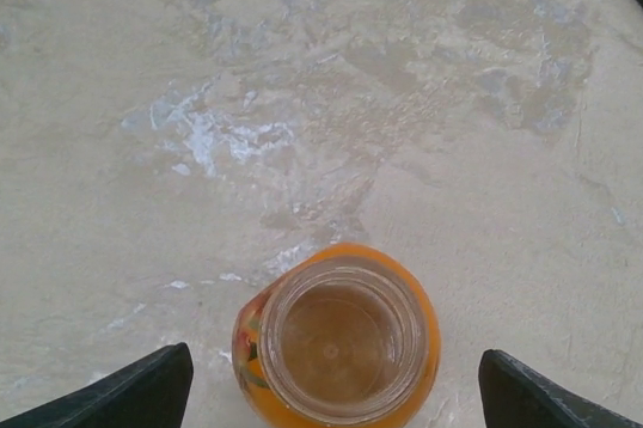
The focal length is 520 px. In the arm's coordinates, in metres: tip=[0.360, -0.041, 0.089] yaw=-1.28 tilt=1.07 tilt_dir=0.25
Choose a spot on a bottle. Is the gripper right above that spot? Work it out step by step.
Bottle: pixel (336, 331)
Spot straight below the gripper: (333, 359)
Gap right in the picture ≈ 0.000 m
Gap up in the picture ≈ 0.004 m
Picture right, in the arm's axes = (cos(yaw), sin(yaw)) = (cos(-1.28), sin(-1.28)) = (0.287, -0.958)
Picture up, in the arm's axes = (-sin(yaw), cos(yaw)) = (0.958, 0.287)
Move = gap right × picture right + gap up × picture up = 0.000 × (0.287, -0.958) + 0.004 × (0.958, 0.287) = (0.004, 0.001) m
Goal = tip + move = (0.360, -0.041) + (0.004, 0.001) = (0.364, -0.040) m
Length of the move = √(0.004² + 0.001²) = 0.004 m
Lined up (within 0.02 m)? 0.004 < 0.02, so yes
